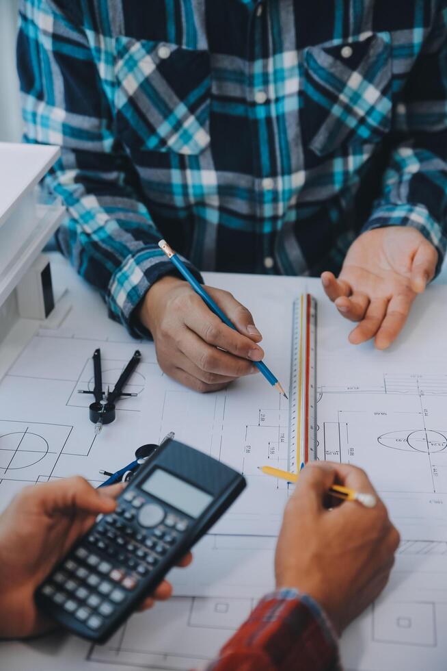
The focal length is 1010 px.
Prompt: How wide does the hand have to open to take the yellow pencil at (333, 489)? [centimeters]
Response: 0.6 cm

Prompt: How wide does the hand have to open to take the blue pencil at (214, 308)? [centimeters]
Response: 0.7 cm

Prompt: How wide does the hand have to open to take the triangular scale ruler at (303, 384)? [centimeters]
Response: 2.2 cm

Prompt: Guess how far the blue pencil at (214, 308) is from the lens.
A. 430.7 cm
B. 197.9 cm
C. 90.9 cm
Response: C

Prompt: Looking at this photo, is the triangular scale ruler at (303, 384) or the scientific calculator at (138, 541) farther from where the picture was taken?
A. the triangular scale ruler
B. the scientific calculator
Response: A

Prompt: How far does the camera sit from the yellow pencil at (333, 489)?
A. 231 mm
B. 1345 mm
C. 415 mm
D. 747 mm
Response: D

